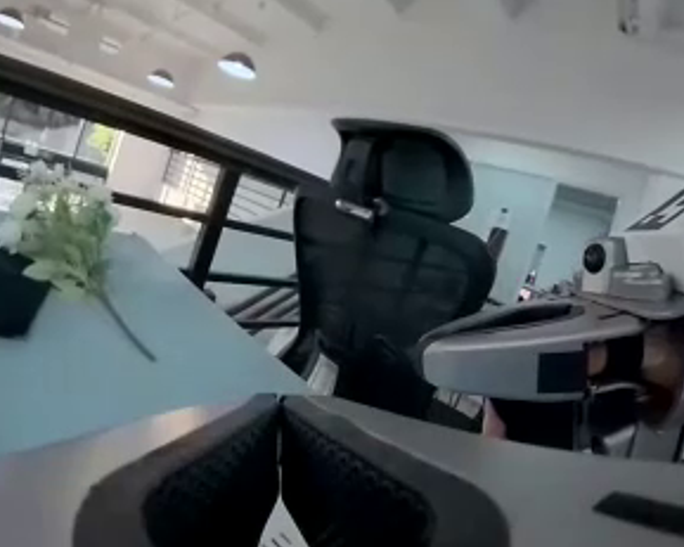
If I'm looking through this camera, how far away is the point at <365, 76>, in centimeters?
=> 427.0 cm
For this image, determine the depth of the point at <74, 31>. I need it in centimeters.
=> 401.1 cm
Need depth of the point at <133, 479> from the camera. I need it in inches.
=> 2.2 in
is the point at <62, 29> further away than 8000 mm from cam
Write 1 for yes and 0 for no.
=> 0
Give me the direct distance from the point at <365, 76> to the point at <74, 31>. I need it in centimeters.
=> 491.2 cm
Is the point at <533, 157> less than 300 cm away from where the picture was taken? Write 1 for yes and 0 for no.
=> 0
